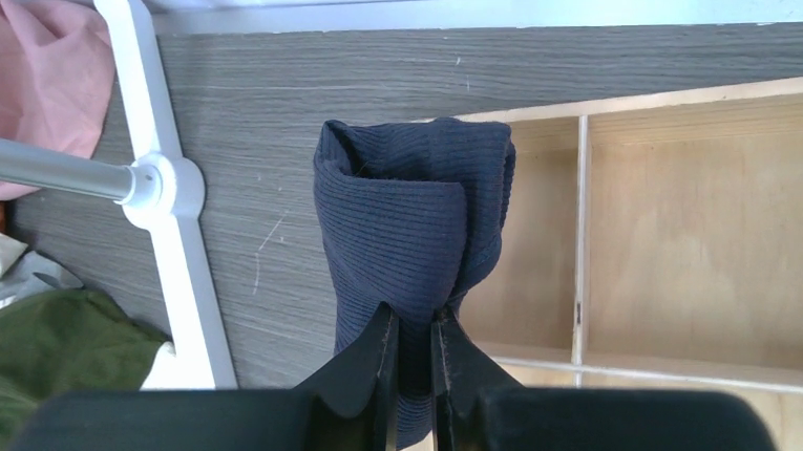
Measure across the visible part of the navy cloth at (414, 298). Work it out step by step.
Physical span ≈ 9.7 cm
Edge pixels: (414, 124), (414, 443)
Span in the image = 443 - 124 = 319 px
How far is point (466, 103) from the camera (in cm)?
26.6
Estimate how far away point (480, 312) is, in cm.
25.2
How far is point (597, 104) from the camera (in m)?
0.19
